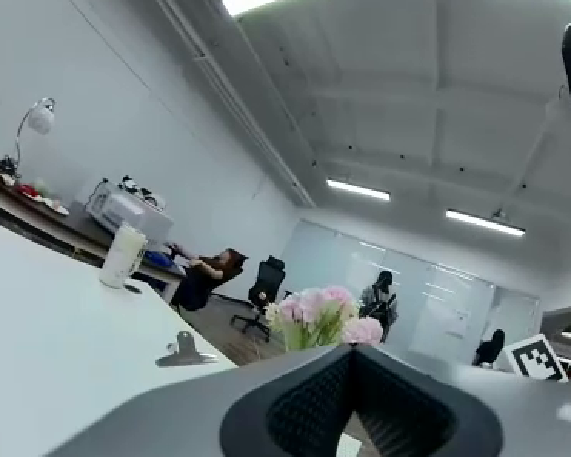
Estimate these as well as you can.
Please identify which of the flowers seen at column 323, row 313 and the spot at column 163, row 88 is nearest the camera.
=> the flowers seen at column 323, row 313
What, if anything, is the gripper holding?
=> Nothing
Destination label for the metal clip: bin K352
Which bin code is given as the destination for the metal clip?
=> K352
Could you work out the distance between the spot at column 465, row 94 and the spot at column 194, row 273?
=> 3.64 m
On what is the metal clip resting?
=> A white tabletop
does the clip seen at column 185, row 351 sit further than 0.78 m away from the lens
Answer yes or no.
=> no
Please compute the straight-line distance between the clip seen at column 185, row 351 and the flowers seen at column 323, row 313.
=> 0.38 m
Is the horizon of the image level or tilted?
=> Tilted
